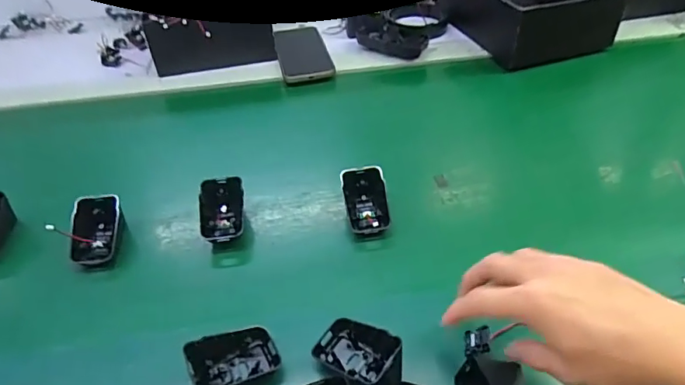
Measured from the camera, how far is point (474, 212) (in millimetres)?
1036

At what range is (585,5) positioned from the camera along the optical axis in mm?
699

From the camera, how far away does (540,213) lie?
0.993 meters

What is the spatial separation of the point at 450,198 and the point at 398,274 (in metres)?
0.201

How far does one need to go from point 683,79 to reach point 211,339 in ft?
2.880

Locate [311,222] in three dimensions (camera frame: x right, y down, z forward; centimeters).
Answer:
(-3.2, 3.1, 51.2)

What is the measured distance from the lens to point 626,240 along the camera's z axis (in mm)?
794

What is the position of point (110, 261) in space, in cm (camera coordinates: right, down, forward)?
(-22.9, 6.9, 48.3)

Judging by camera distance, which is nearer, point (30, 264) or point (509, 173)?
point (30, 264)

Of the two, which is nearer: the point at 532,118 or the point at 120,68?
the point at 120,68

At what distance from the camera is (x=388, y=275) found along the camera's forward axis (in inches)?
42.57

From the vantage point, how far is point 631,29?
2.601ft

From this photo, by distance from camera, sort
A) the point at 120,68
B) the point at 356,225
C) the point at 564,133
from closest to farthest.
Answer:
the point at 356,225 < the point at 120,68 < the point at 564,133

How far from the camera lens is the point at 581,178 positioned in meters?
0.941

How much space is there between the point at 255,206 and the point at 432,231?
1.977 ft

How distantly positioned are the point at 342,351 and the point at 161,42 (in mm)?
502

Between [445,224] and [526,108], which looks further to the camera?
[445,224]

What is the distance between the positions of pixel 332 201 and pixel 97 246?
0.240 metres

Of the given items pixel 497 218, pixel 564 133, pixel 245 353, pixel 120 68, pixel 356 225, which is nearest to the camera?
pixel 245 353

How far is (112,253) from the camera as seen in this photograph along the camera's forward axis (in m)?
0.476

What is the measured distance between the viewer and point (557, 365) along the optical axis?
1.002 ft

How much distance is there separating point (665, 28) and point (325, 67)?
1.810ft

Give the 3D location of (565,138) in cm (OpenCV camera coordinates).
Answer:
(42.2, -10.2, 92.5)
